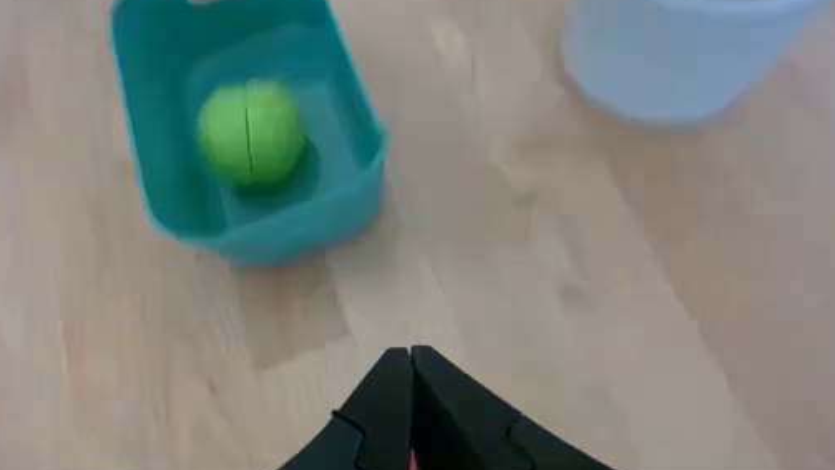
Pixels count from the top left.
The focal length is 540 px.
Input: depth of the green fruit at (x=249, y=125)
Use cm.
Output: Approximately 24.5 centimetres.
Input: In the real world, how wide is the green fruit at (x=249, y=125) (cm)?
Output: Approximately 4.7 centimetres.
